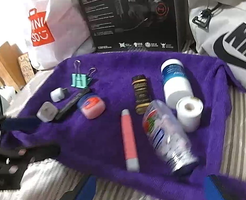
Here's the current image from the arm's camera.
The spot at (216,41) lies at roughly 20.7 cm from the camera.
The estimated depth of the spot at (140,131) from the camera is 19.9 cm.
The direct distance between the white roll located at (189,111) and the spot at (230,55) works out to 11.2 cm.
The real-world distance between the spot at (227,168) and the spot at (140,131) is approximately 11.3 cm.
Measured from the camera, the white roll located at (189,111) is 16.4 cm away.
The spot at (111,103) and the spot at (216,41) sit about 18.6 cm from each other.
